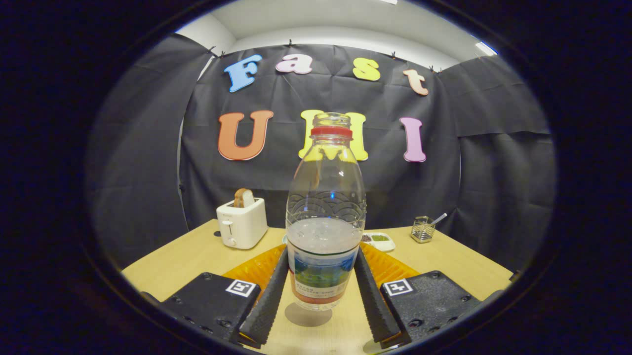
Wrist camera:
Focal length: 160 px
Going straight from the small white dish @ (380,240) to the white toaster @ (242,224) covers 48.5cm.
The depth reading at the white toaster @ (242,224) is 43.4cm.
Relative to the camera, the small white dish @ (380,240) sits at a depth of 54.4cm.
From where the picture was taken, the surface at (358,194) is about 10.3cm away.
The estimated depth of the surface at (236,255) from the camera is 40.6cm.
